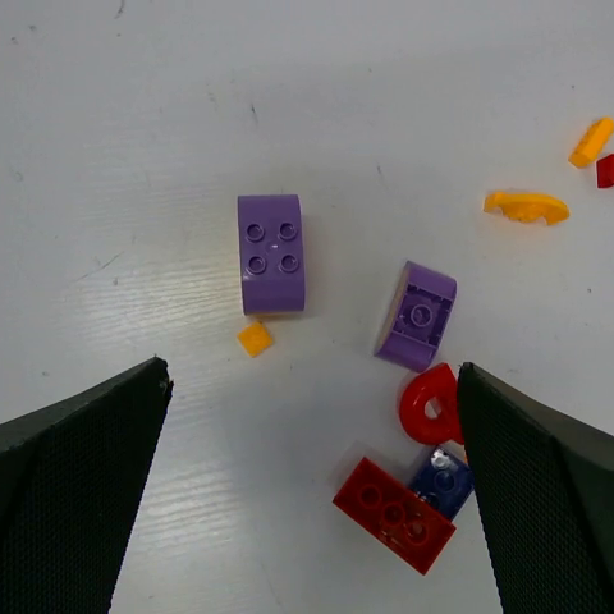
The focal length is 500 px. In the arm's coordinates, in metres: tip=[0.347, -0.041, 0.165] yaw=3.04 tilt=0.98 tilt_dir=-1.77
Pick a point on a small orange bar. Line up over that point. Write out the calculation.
Small orange bar: pixel (591, 142)
Where the gripper would land: (286, 362)
Error right in the image ~ 0.196 m
Error up in the image ~ 0.145 m
Image right, in the arm's axes = (cos(yaw), sin(yaw)) = (cos(3.04), sin(3.04)) = (-0.995, 0.101)
Image up, in the arm's axes = (-sin(yaw), cos(yaw)) = (-0.101, -0.995)
Move = error right * image right + error up * image up = 0.196 * (-0.995, 0.101) + 0.145 * (-0.101, -0.995) = (-0.210, -0.124) m
Target = tip + move = (0.347, -0.041) + (-0.210, -0.124) = (0.137, -0.165) m
Length of the move = sqrt((-0.210)**2 + (-0.124)**2) = 0.244 m
Lined up before moving (within 0.02 m)? 0.244 >= 0.02, so no
